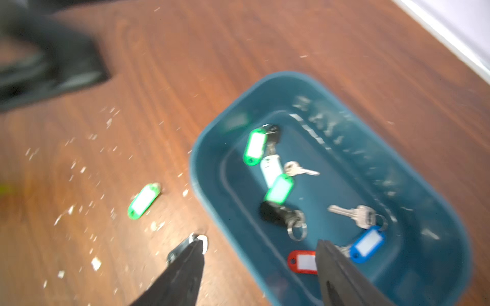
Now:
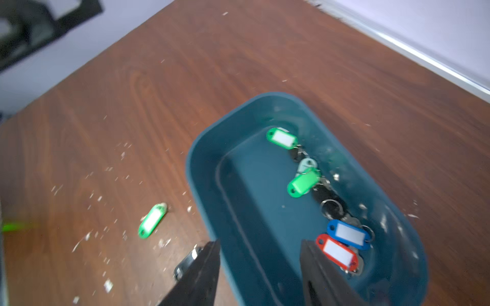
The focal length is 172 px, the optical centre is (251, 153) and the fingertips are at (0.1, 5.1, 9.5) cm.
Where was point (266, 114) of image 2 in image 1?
[281, 95]
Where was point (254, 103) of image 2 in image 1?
[268, 82]
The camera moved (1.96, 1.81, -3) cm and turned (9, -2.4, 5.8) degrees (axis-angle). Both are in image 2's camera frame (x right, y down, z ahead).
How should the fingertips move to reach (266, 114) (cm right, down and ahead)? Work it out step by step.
Same point in image 1: (281, 95)
Lens distortion: small
Without the rotation = (281, 95) rotated by (-9, 2.4, -5.8) degrees = (283, 120)
Disparity in x = 283 - 266 = 17 px
Pixels from centre = 283 - 251 = 32 px
Depth = (focal length * move right - pixels from centre * move ahead) / disparity = (172 * 1.96 - 32 * (-3)) / 17 = (337.12 - (-96)) / 17 = 433.12 / 17 = 25.5 cm
Right of the camera ≈ 2.2 cm
Down from the camera ≈ -5.5 cm
Offset = (right, down, depth) - fingertips = (2.2, -5.5, 25.5) - (0.1, 5.1, 9.5) = (2.1, -10.6, 16.0) cm
Is that point where the fingertips would close? no
